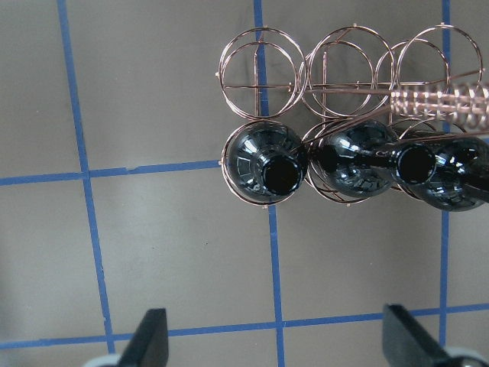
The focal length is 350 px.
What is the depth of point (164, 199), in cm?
47.7
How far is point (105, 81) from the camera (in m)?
0.451
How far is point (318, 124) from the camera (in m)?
0.451
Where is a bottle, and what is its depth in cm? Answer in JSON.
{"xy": [263, 164], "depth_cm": 22.1}
